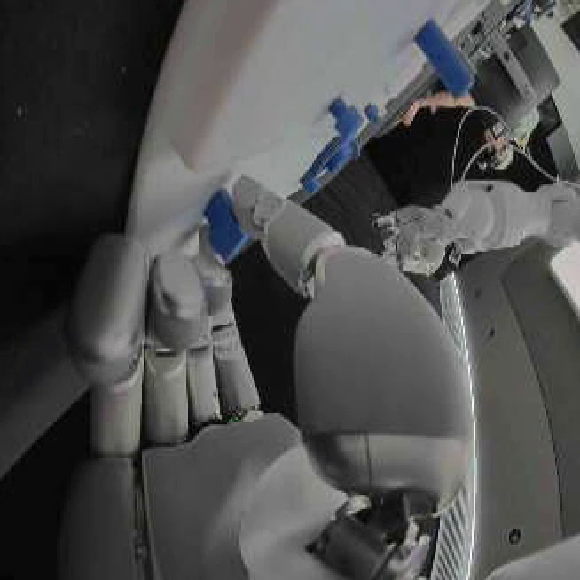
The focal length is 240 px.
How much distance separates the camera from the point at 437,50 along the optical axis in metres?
0.088

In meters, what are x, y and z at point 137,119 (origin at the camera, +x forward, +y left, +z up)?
(0.042, 0.034, 0.031)

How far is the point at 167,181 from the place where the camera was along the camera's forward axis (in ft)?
0.217

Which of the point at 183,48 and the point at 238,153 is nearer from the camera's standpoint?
the point at 183,48

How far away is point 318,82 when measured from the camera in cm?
6.3

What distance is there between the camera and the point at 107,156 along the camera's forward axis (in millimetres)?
42

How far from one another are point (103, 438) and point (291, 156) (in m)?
0.167

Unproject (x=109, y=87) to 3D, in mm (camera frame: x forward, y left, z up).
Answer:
(30, 33, 30)

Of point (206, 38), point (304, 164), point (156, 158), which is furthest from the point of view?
point (304, 164)

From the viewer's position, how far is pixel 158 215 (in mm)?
79

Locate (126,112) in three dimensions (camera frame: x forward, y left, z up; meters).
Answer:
(0.038, 0.034, 0.031)

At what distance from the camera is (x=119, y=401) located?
2.37 inches

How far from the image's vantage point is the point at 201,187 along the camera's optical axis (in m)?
0.090

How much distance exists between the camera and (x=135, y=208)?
0.208 ft

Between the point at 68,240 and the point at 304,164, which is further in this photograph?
the point at 304,164

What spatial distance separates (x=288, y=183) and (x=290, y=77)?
0.193 m

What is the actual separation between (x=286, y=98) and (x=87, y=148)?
0.050 metres

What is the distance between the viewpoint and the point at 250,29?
0.028m

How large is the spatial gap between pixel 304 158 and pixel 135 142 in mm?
169

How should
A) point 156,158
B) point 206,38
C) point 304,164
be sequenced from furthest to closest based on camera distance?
point 304,164
point 156,158
point 206,38

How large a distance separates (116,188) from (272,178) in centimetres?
12.7

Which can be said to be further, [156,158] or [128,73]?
[156,158]

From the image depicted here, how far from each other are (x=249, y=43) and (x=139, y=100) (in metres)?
0.027
